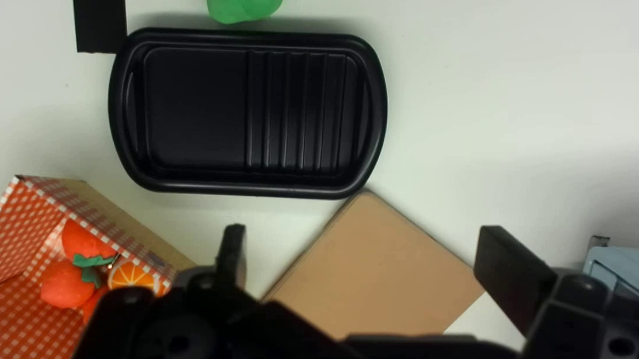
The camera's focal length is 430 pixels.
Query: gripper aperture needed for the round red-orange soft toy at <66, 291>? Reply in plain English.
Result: The round red-orange soft toy at <66, 291> is roughly 50 mm across.
